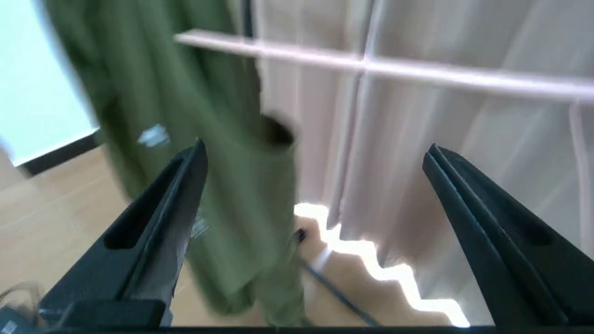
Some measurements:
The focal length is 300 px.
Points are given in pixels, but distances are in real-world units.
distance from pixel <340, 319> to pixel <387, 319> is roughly 14.7 cm
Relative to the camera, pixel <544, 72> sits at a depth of 42.8 cm.
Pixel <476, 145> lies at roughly 56.8 cm from the camera.
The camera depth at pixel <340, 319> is 95.1 cm.
